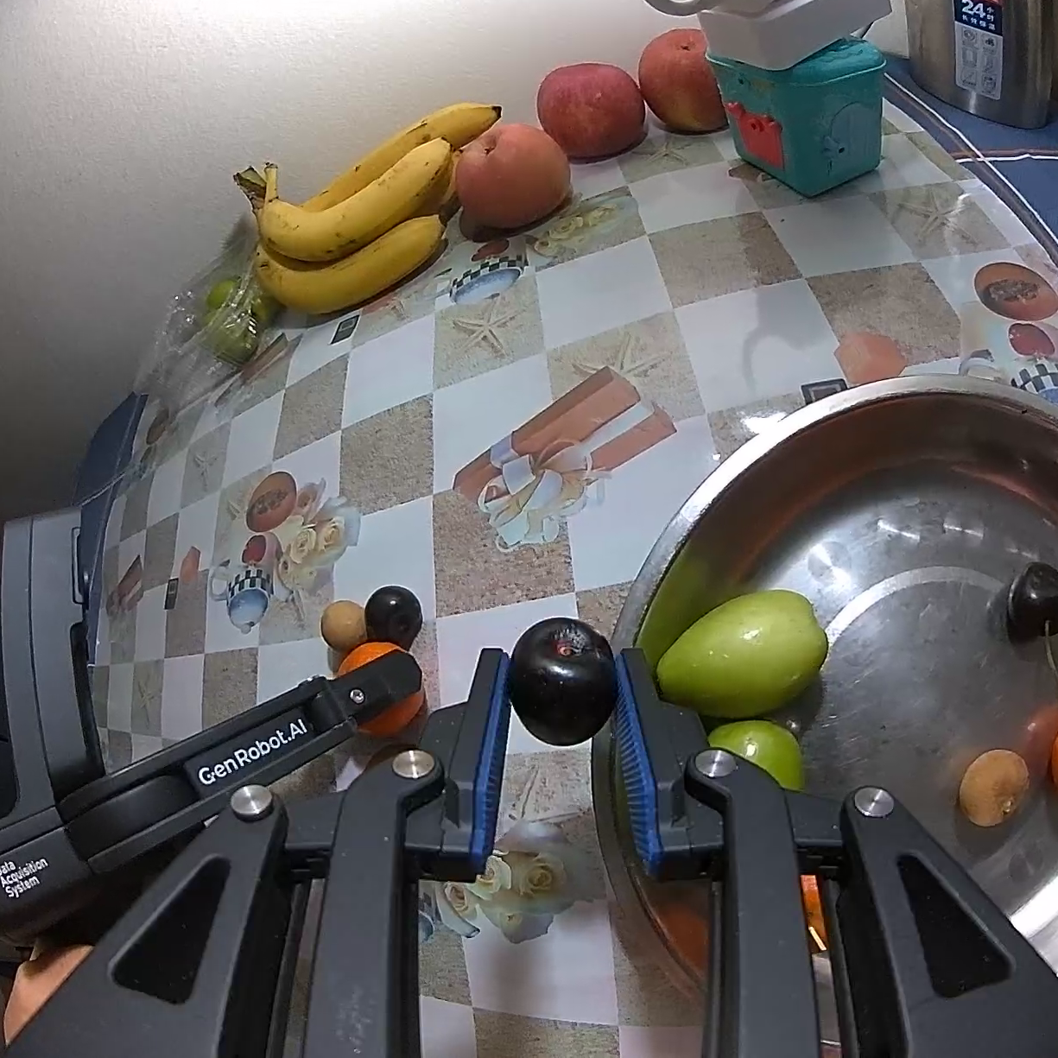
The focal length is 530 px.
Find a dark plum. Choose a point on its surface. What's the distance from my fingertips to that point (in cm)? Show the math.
Where the fingertips would meet: pixel (559, 675), depth ~ 12.9 cm
Dark plum: pixel (562, 693), depth ~ 10.9 cm
Ahead = object depth - fingertip depth = 10.9 - 12.9 = -2.0 cm
Right of the fingertips ~ 0.0 cm
Down from the fingertips ~ -0.2 cm
Straight-line distance = sqrt(ahead**2 + right**2 + down**2) = sqrt((-2.0)**2 + 0.0**2 + (-0.2)**2) = 2.0 cm
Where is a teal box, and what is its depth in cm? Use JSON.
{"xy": [813, 121], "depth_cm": 18.0}
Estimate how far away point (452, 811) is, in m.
0.073
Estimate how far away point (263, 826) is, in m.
0.061
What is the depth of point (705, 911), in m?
0.138
